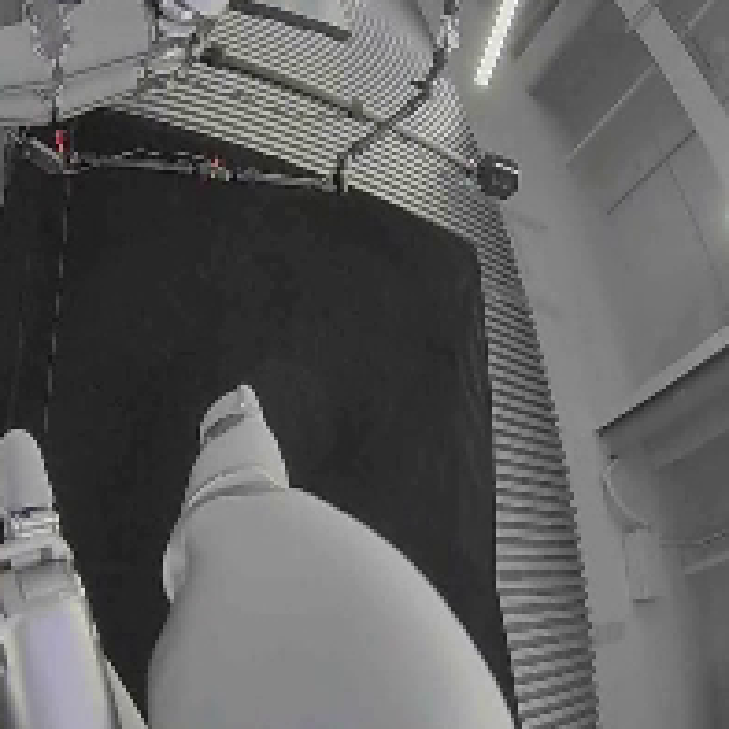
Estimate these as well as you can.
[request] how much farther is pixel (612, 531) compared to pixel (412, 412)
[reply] 1.3 feet
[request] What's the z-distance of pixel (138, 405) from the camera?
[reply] 2.6 feet
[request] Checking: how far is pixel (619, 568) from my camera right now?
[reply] 5.0 feet
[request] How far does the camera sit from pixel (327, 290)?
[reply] 3.6 feet
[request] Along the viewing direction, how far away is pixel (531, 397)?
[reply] 4.9 feet
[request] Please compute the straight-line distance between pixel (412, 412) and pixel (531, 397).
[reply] 1.7 feet
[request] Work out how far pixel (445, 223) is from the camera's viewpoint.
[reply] 4.8 feet
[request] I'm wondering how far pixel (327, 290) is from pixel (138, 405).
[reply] 1.5 feet
